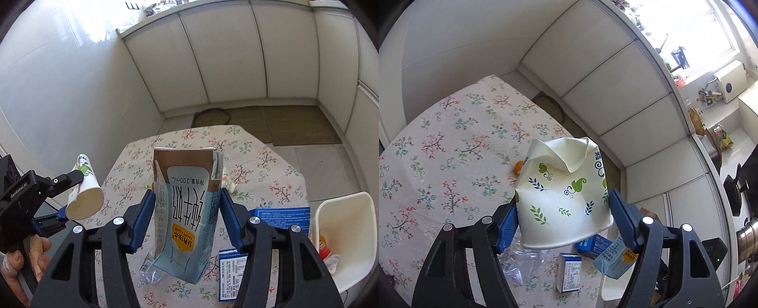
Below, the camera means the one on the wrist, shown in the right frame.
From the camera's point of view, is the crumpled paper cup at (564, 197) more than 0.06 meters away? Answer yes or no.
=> yes
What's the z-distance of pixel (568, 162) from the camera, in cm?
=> 11.1 centimeters
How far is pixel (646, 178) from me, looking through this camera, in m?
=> 0.984 meters
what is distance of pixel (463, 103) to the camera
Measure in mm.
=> 260 millimeters
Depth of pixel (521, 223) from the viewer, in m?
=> 0.088 meters
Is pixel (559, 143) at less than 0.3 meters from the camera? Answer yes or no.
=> yes
